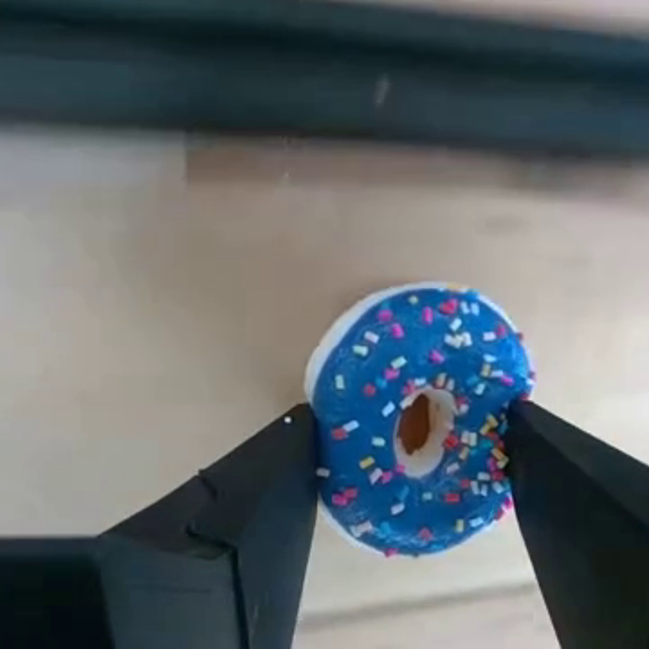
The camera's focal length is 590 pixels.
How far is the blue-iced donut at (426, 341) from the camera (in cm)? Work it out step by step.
True span: about 4.7 cm
Edge pixels: (405, 287), (442, 548)
Span in pixels = sqrt((442 - 405)^2 + (548 - 287)^2) = 264 px
Distance from the camera = focal length * true span / span in pixels = 590 * 4.7 / 264 = 10.5 cm
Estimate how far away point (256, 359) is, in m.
0.11
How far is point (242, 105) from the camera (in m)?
0.09
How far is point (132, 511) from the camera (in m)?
0.11
